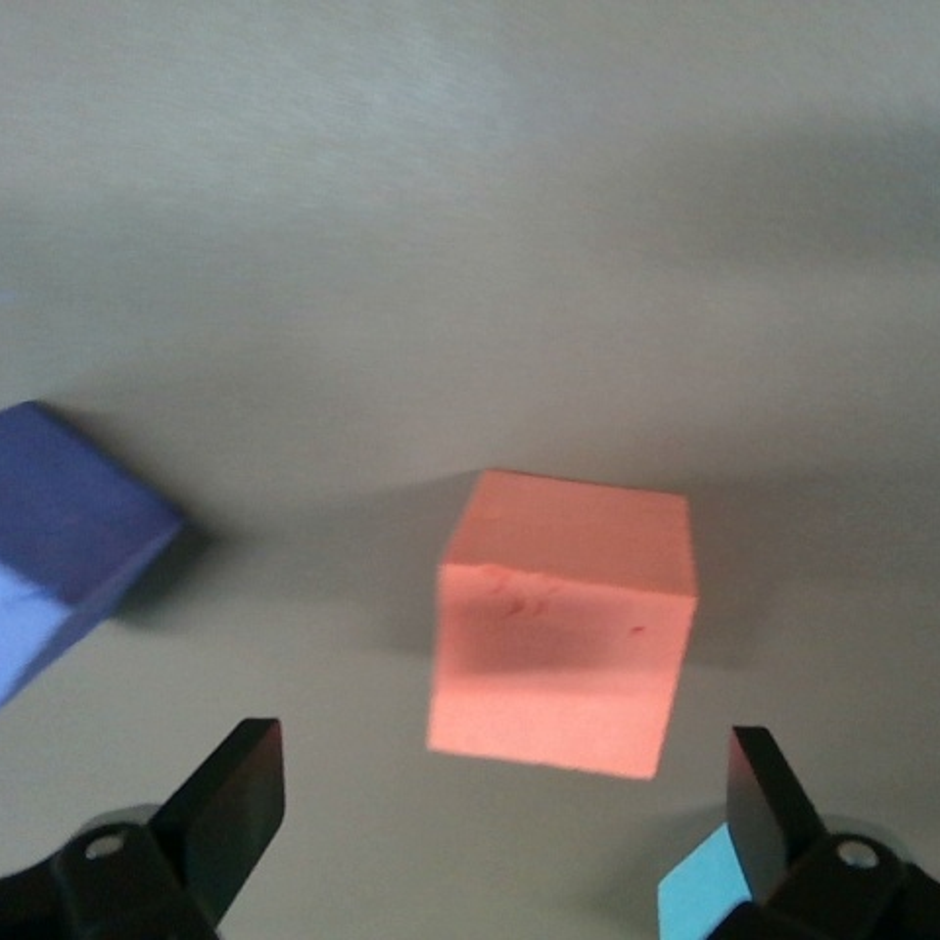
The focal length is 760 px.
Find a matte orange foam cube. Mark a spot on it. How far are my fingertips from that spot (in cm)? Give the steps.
Where the fingertips would meet: pixel (506, 765), depth ~ 16.4 cm
Matte orange foam cube: pixel (568, 578), depth ~ 18.4 cm
Ahead = object depth - fingertip depth = 18.4 - 16.4 = 2.0 cm
Right of the fingertips ~ 1.4 cm
Down from the fingertips ~ -3.8 cm
Total distance = sqrt(ahead**2 + right**2 + down**2) = sqrt(2.0**2 + 1.4**2 + (-3.8)**2) = 4.5 cm
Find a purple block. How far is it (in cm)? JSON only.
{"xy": [42, 529], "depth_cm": 21.7}
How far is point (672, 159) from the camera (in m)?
0.197
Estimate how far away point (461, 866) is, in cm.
31.1
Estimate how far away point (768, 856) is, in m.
0.122
